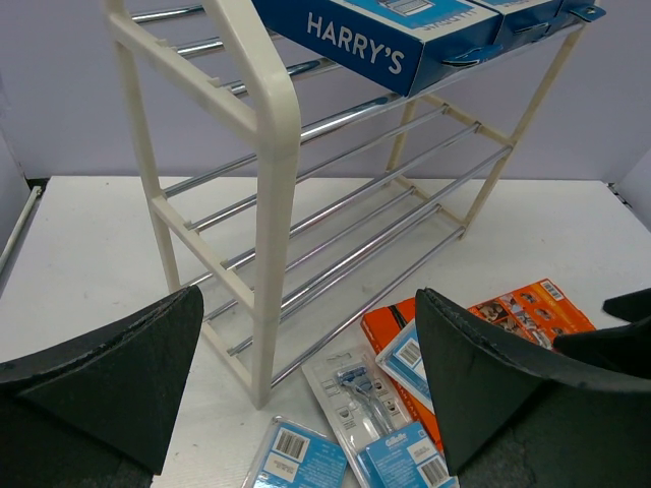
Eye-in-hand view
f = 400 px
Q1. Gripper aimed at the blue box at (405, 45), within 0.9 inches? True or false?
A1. false

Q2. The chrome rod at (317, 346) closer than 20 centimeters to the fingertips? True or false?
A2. false

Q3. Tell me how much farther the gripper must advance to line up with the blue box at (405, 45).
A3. 15.0 centimeters

